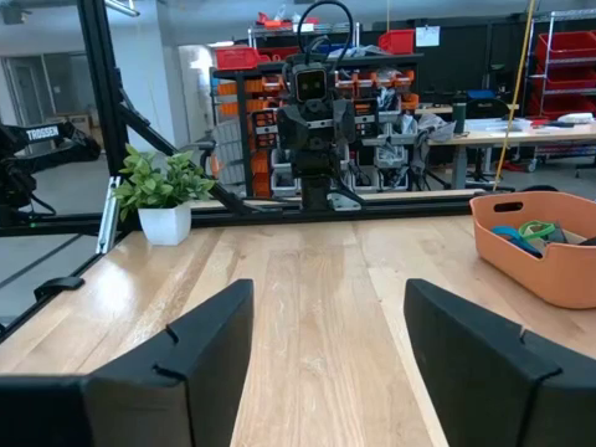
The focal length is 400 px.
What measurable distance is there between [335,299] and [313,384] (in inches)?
5.72

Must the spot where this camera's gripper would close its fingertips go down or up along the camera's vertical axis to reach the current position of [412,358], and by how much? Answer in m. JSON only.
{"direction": "down", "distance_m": 0.104}

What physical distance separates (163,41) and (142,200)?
13.146 feet

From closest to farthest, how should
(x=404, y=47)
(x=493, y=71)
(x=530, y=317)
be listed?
(x=530, y=317)
(x=404, y=47)
(x=493, y=71)

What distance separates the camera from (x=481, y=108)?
3278mm

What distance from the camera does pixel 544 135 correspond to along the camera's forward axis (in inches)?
86.51

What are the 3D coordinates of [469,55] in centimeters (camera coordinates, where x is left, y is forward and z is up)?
(-164.8, 389.8, 161.2)

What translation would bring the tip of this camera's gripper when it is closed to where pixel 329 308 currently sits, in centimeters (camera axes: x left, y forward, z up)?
(-2.8, 34.9, -7.7)

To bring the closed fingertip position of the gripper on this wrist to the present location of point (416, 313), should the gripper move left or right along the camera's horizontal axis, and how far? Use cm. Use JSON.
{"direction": "right", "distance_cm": 2.1}

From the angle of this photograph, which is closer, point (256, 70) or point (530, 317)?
point (530, 317)

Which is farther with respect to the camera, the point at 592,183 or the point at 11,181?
the point at 592,183

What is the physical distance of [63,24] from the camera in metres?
3.899

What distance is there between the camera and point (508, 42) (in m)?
3.919

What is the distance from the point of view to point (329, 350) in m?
0.386

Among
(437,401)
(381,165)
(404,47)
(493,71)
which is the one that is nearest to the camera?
(437,401)

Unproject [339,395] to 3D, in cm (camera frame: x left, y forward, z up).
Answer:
(-3.4, 32.8, -14.0)

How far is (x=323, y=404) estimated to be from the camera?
1.049 ft

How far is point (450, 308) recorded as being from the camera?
8.6 centimetres

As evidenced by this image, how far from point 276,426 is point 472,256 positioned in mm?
392

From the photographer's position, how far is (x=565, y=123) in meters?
2.461

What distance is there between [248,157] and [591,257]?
226.6 cm

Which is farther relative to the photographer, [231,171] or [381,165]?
[231,171]

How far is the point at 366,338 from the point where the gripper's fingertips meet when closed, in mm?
312

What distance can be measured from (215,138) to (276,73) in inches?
26.51

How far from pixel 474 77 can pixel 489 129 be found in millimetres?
1930

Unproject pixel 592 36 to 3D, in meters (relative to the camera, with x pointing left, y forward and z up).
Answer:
(-2.948, 4.086, 1.867)

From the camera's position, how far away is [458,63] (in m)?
3.903
